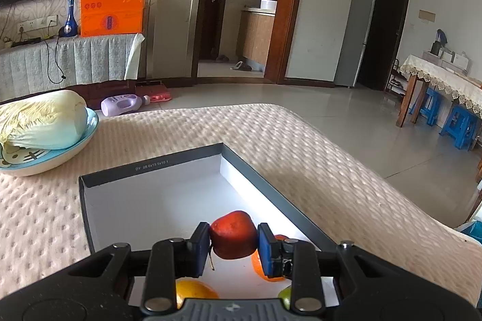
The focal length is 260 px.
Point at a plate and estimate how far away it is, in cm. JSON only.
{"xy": [18, 165], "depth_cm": 24.3}
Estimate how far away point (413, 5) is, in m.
2.658
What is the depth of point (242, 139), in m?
0.419
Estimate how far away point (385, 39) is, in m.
3.133
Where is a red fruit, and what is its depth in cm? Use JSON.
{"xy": [233, 234], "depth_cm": 13.7}
